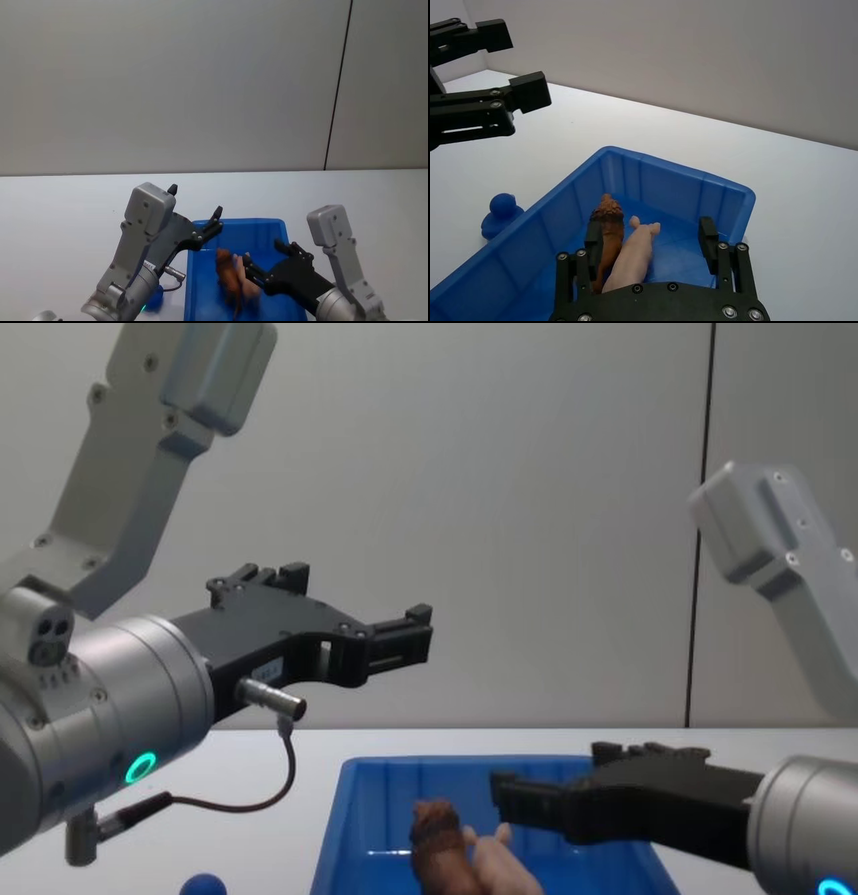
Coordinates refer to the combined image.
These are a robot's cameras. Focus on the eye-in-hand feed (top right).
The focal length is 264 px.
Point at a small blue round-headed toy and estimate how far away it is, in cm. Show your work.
Position in the image: (500, 212)
Edge pixels: (481, 228), (515, 199)
Size in the image = √((515 - 481)² + (228 - 199)²) = 45 px
Actual size ≈ 4.8 cm
Depth = focal length · actual size / size in the image = 264 · 4.8 / 45 = 28.2 cm
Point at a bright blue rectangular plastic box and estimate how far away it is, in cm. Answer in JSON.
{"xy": [679, 169], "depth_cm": 27.6}
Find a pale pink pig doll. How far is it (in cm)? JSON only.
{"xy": [639, 249], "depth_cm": 22.6}
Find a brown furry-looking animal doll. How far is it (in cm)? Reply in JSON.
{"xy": [608, 227], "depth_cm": 23.4}
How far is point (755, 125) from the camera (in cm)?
48.1
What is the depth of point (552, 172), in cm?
39.5
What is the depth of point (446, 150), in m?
0.442
